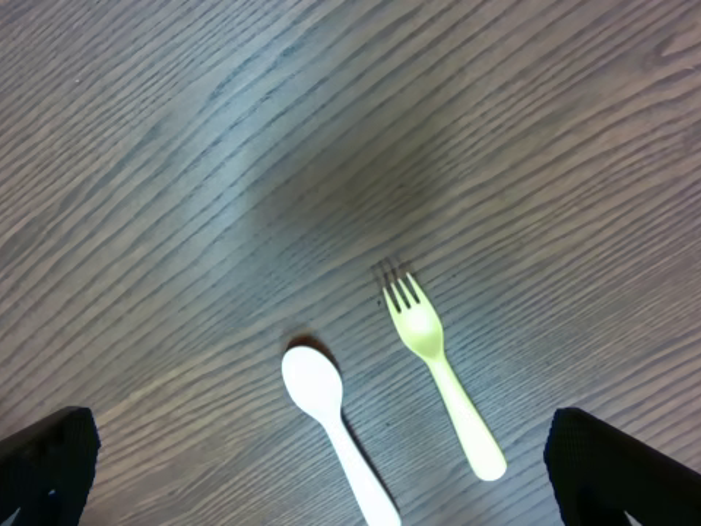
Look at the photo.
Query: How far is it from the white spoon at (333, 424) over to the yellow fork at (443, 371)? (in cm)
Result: ~7.7 cm
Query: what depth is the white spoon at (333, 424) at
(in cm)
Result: Depth: 30.3 cm.
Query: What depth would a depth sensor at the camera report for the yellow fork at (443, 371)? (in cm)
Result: I'd estimate 29.6 cm.
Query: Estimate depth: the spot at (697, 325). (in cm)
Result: About 30.6 cm from the camera.
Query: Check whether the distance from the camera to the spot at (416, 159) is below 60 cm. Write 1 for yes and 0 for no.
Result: 1
